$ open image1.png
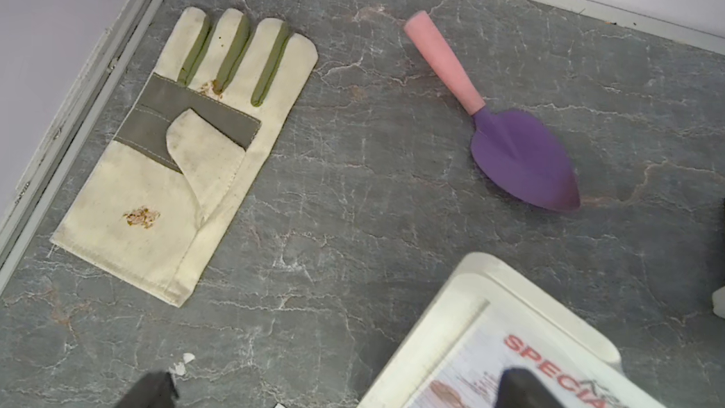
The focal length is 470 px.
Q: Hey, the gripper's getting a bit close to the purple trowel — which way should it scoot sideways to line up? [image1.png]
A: right
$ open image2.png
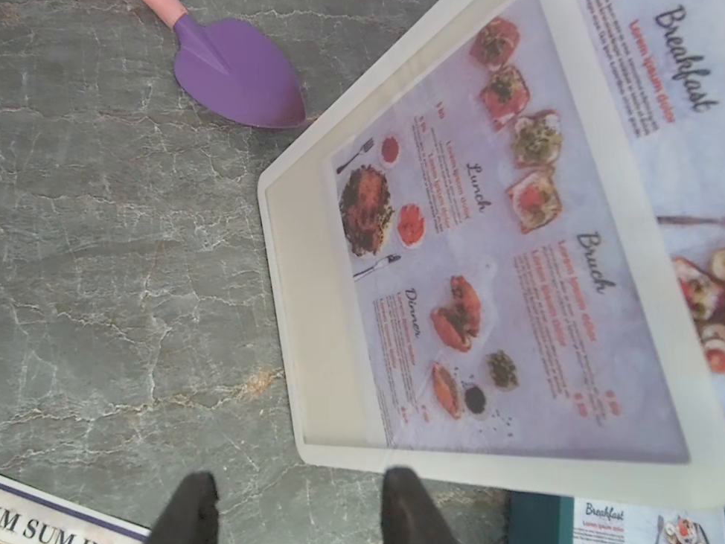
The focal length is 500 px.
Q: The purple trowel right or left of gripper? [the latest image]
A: left
